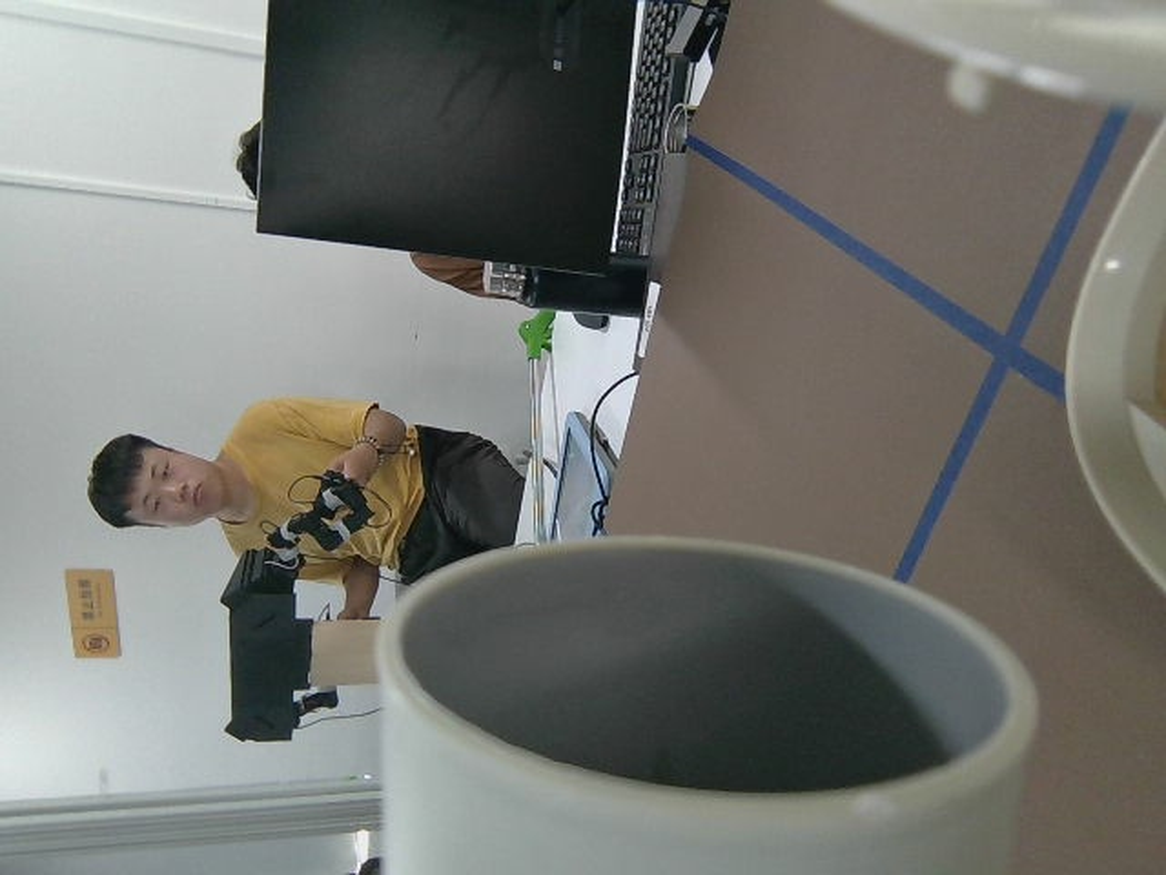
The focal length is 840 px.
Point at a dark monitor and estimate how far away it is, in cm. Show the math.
Position in the image: (434, 126)
Endpoints: (262, 116), (622, 136)
Span in pixels = √((622 − 262)² + (136 − 116)²) = 361 px
Physical span ≈ 31.8 cm
Distance = focal length × physical span / span in pixels = 840 × 31.8 / 361 = 74.0 cm
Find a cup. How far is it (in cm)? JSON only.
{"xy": [678, 706], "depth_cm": 15.1}
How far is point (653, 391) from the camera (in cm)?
77.9
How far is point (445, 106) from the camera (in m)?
0.735
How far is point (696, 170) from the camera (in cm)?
68.2
